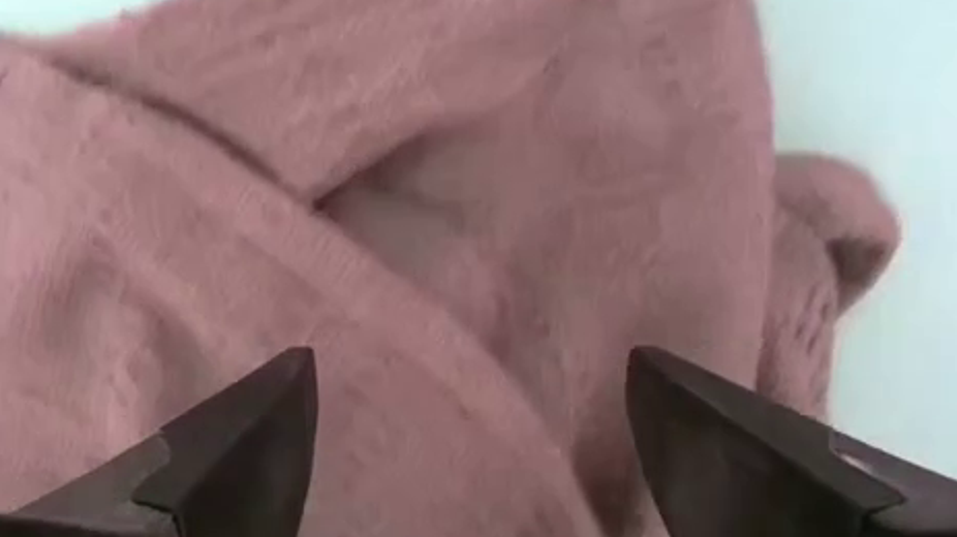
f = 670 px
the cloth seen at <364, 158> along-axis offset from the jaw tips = 5 cm
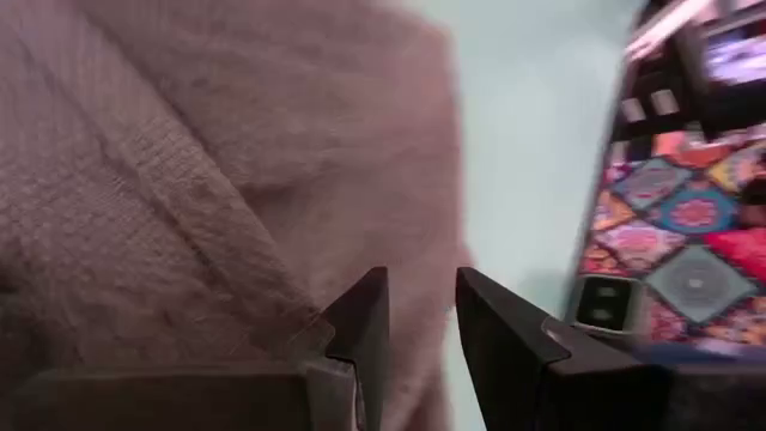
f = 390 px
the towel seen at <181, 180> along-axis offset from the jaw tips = 1 cm
